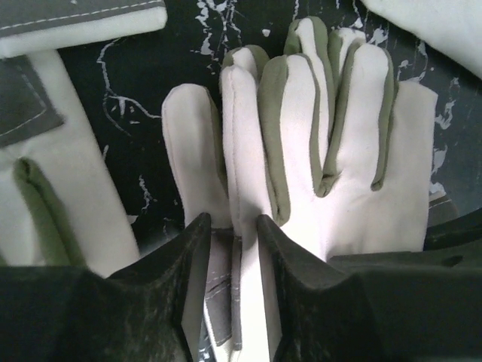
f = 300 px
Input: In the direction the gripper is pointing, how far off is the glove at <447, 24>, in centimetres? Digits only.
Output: 13.3
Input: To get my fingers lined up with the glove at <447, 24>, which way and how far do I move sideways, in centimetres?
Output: right: 14.6
